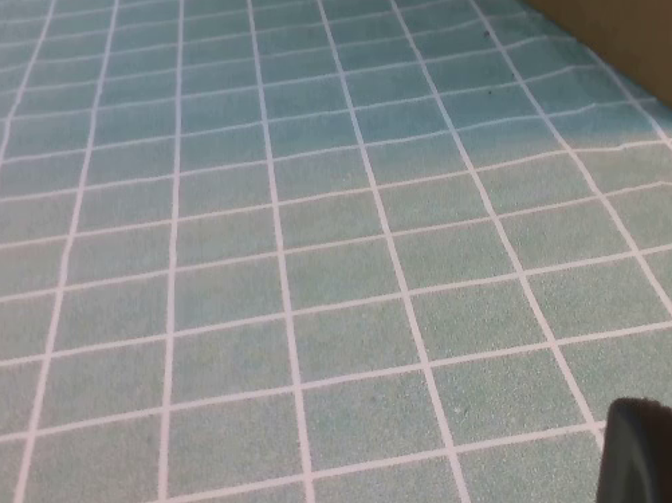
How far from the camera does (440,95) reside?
1.404 ft

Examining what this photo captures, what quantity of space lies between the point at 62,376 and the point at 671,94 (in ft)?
0.984

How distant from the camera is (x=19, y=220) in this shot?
38.6 centimetres

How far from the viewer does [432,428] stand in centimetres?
26.3

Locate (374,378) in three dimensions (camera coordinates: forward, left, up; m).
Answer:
(0.283, -0.014, -0.045)

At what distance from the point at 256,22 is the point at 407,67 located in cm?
12.2

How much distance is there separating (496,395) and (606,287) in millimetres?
68

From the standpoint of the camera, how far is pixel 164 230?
36.6cm

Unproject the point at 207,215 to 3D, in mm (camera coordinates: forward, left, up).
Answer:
(371, 58, 16)

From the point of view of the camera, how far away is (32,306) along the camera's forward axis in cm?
33.7

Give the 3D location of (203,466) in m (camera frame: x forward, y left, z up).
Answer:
(0.263, 0.043, -0.069)

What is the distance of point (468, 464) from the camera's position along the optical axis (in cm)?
25.0

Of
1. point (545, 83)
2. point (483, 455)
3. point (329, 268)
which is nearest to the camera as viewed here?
point (483, 455)

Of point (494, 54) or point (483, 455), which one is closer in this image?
point (483, 455)

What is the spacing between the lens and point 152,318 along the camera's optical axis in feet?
1.054

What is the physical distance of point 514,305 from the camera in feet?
0.991

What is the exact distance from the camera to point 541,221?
1.110ft

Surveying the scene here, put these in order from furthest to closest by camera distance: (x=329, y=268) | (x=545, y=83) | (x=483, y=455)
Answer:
(x=545, y=83) → (x=329, y=268) → (x=483, y=455)

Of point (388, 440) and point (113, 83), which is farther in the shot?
point (113, 83)

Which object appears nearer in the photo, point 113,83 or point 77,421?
point 77,421

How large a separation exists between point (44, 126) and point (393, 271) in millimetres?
233

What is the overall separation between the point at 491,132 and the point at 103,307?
0.647ft

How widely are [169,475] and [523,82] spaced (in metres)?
0.277
